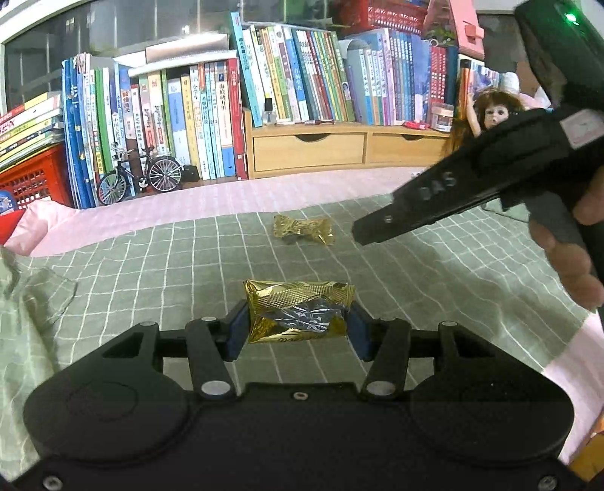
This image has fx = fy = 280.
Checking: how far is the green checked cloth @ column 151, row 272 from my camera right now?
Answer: 10.6 inches
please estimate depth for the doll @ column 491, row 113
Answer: 18.3 inches
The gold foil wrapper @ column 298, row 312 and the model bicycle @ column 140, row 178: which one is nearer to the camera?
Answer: the gold foil wrapper
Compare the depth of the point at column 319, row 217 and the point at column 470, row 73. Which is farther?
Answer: the point at column 470, row 73
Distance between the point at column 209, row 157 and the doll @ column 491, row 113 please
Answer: 23.6 inches
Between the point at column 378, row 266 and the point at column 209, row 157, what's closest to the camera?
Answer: the point at column 378, row 266
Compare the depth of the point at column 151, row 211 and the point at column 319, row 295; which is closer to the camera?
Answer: the point at column 319, row 295
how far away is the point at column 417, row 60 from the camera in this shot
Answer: 20.4 inches
